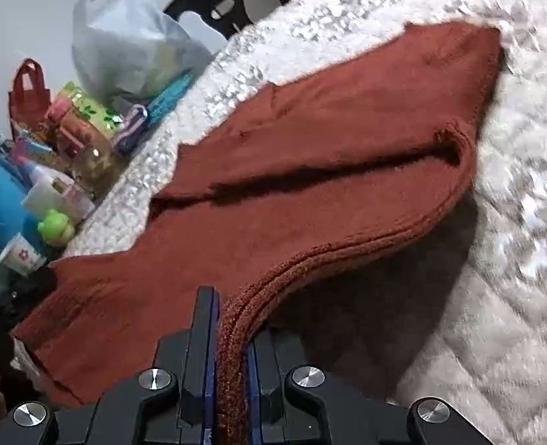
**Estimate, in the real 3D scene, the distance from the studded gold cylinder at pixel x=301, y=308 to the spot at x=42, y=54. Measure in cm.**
not in this picture

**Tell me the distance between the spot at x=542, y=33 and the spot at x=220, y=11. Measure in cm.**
approx. 97.0 centimetres

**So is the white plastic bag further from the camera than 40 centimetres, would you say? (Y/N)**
Y

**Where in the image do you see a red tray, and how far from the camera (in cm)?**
not in the image

